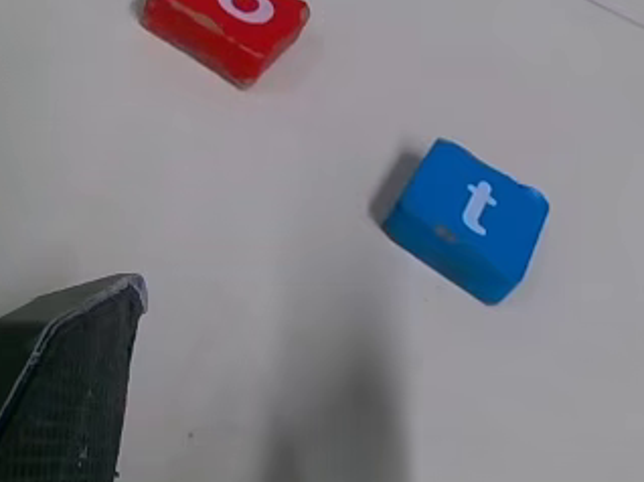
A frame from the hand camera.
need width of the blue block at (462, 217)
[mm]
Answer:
30 mm.
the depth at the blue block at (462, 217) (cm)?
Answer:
17.3 cm.
